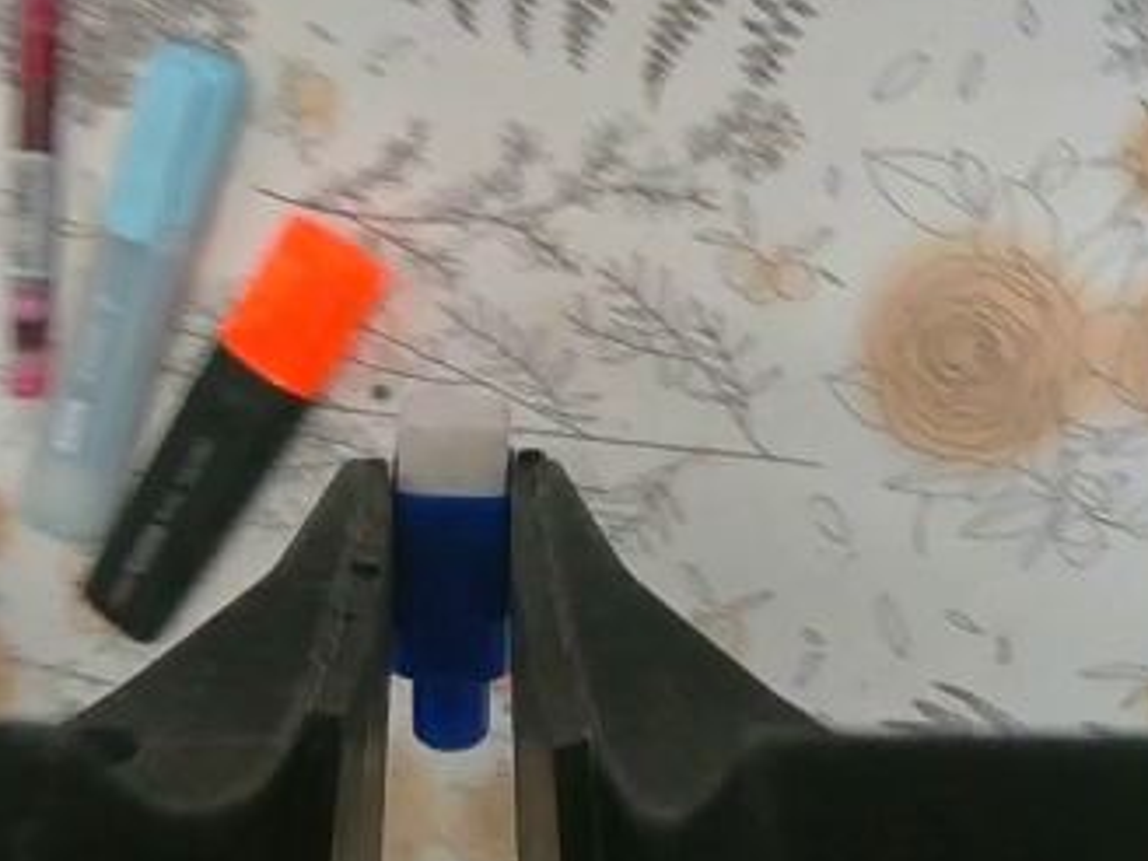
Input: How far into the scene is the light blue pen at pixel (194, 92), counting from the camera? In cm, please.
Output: 30.4 cm
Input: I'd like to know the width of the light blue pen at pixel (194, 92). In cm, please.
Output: 2.0 cm
